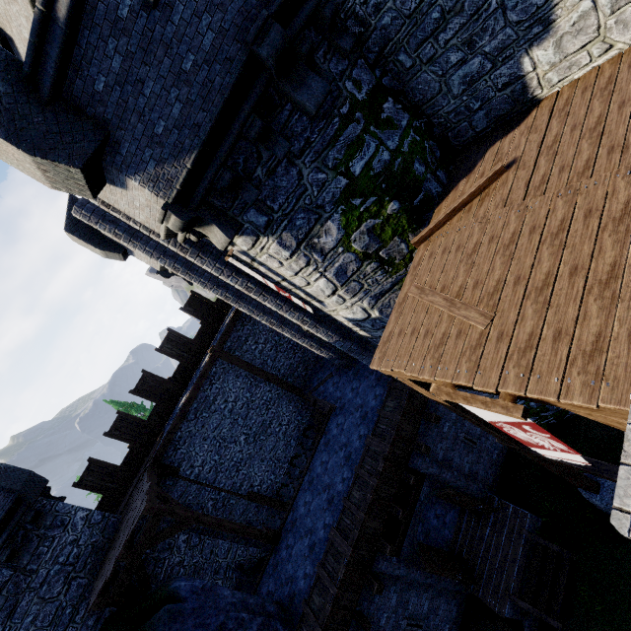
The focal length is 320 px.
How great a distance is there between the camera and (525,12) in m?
4.86

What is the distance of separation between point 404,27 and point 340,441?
1165 cm

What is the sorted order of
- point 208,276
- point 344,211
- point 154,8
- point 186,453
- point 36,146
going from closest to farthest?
point 154,8 → point 36,146 → point 344,211 → point 208,276 → point 186,453

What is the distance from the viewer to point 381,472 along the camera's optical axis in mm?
9641

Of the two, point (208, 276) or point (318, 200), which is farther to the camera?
point (208, 276)

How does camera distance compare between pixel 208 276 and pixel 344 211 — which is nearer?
pixel 344 211

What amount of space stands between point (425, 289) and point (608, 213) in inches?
101

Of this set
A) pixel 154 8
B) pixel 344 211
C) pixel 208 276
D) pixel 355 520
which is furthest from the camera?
pixel 208 276

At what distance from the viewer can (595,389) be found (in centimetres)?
295

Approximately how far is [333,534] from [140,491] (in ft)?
22.6

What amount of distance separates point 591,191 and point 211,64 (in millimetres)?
5668

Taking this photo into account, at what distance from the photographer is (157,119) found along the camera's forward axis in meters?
5.27

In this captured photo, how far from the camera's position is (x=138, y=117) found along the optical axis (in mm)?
5250

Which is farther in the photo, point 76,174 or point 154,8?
point 76,174

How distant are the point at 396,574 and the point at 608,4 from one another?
13424 millimetres

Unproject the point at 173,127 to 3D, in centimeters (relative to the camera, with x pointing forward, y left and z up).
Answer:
(534, 241, 318)

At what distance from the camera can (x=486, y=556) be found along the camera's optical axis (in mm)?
10594

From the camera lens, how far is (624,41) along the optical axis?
4.68 metres

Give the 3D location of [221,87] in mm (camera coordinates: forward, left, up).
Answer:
(5039, 1504, 3645)

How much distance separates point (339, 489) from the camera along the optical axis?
10602 millimetres

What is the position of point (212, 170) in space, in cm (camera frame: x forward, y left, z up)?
(584, 191, 269)

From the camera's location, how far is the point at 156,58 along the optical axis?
4809 mm

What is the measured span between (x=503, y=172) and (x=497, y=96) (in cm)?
175
